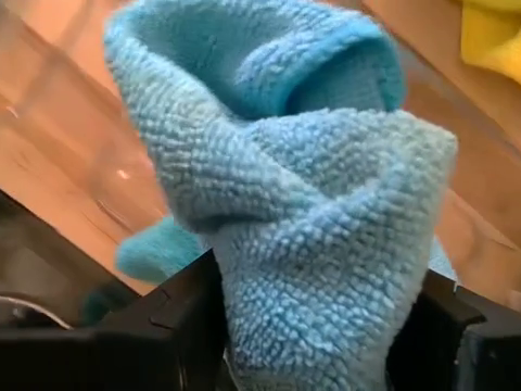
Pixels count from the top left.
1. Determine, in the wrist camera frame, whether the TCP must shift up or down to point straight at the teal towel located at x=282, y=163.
up
